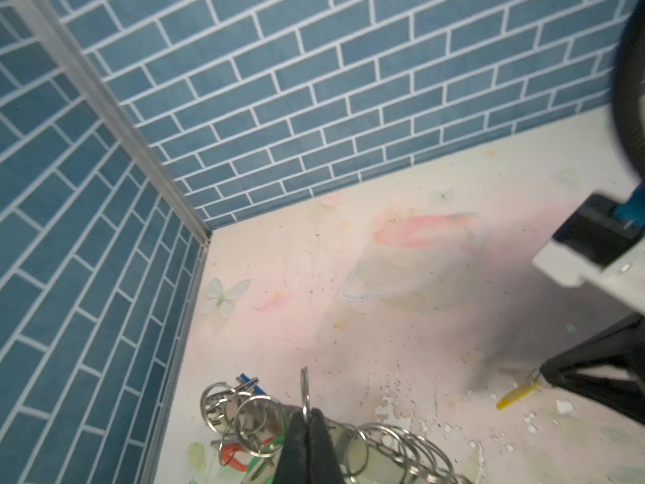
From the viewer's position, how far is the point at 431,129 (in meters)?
0.629

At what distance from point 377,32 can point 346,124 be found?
0.150 m

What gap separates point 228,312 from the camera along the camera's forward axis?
19.86 inches

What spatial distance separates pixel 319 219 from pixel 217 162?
266 millimetres

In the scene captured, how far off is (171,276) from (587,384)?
2.130 feet

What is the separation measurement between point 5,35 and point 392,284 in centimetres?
66.3

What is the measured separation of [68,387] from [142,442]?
0.152 metres

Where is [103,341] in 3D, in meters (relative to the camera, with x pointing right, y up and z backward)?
(-0.343, -0.145, -0.391)

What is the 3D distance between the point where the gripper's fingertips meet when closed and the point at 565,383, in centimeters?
20.6

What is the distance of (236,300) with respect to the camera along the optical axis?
0.519 meters

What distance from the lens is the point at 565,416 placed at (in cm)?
29.2

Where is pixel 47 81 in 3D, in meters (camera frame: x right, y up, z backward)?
(-0.438, 0.239, -0.425)

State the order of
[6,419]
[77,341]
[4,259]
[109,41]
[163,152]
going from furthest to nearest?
[163,152] → [109,41] → [77,341] → [4,259] → [6,419]

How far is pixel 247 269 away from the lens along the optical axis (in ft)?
1.864

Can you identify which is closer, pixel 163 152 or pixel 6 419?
pixel 6 419

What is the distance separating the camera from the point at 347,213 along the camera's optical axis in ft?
1.961

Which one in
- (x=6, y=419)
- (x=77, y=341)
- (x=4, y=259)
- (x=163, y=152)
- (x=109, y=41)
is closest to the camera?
(x=6, y=419)

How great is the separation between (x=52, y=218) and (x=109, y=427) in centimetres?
30.0

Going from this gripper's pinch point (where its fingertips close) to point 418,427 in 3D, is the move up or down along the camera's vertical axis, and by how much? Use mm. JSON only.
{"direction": "down", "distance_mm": 147}

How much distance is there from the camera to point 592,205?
0.177m

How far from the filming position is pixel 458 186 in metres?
0.562

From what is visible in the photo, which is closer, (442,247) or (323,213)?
(442,247)

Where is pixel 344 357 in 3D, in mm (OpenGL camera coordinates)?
(30, -160, -391)

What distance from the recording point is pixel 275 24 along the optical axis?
0.480 metres

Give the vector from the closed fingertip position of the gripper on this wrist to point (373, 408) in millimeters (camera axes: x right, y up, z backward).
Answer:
(71, -142, -248)

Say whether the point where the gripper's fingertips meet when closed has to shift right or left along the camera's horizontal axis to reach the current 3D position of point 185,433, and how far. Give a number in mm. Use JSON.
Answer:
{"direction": "left", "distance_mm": 200}

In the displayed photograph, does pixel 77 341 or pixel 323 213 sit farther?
pixel 323 213
